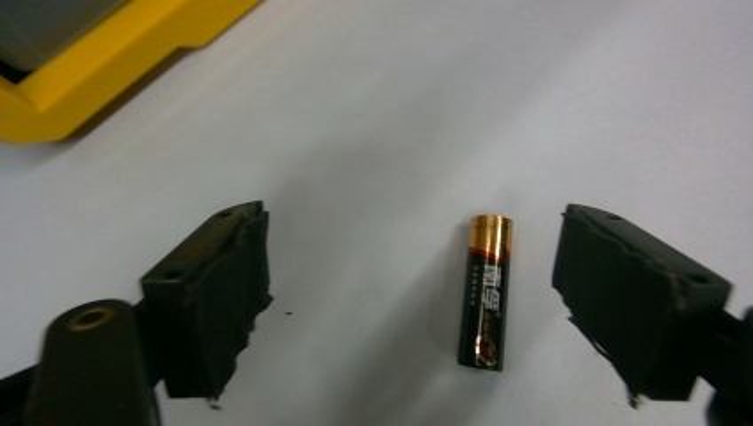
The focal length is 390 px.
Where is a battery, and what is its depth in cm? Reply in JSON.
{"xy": [491, 242], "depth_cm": 12.7}
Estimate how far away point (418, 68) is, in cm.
16.1
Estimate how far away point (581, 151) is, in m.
0.148
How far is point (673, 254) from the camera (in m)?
0.071
